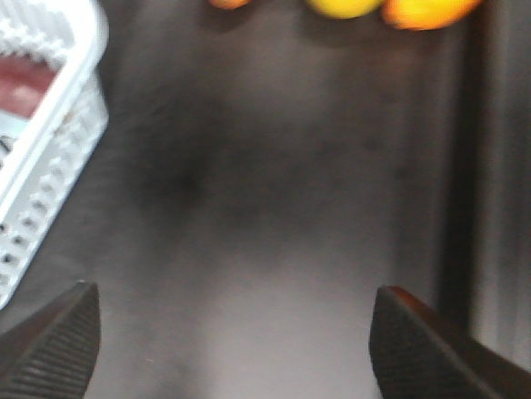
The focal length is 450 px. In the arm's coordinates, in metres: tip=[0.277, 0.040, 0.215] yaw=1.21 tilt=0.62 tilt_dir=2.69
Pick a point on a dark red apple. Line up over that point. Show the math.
Dark red apple: at (13, 82)
Spot straight below the gripper: (212, 317)
Error right in the image ≈ -0.175 m
Error up in the image ≈ 0.191 m
Image right, in the arm's axes = (cos(yaw), sin(yaw)) = (cos(1.21), sin(1.21)) = (0.353, 0.936)
Image up, in the arm's axes = (-sin(yaw), cos(yaw)) = (-0.936, 0.353)
Move = error right × image right + error up × image up = -0.175 × (0.353, 0.936) + 0.191 × (-0.936, 0.353) = (-0.241, -0.096) m
New position = tip + move = (0.277, 0.040) + (-0.241, -0.096) = (0.036, -0.056) m
Distance to move = √((-0.241)² + (-0.096)²) = 0.259 m
Lined up before the move (within 0.02 m)? 0.259 ≥ 0.02, so no
